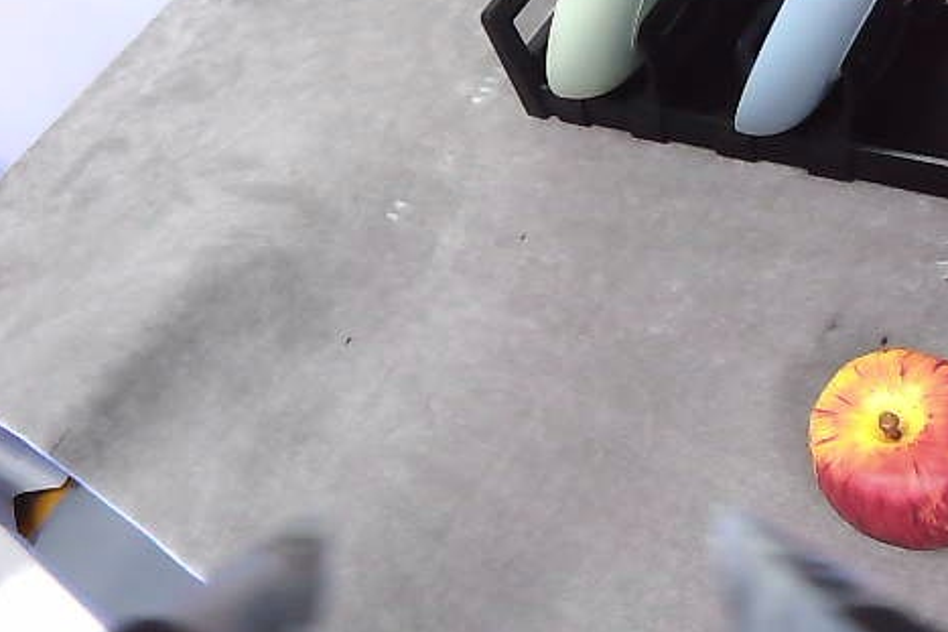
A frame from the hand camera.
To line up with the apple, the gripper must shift right.
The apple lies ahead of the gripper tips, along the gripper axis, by 18.3 cm.
